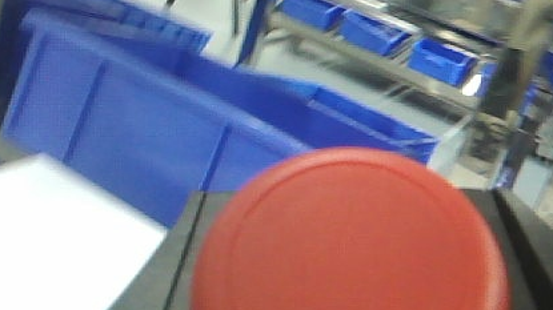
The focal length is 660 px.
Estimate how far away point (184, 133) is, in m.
0.76
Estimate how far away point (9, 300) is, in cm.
53.1
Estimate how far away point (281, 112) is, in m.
1.08
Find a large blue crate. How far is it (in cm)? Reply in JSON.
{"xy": [163, 131], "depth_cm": 77.4}
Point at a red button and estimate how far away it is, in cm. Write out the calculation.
Pixel: (349, 284)
Opposite edges: (193, 276), (505, 276)
Span in pixels = 505 - 193 = 312 px
Actual span ≈ 3.5 cm
Distance from the camera = focal length × actual span / span in pixels = 660 × 3.5 / 312 = 7.4 cm
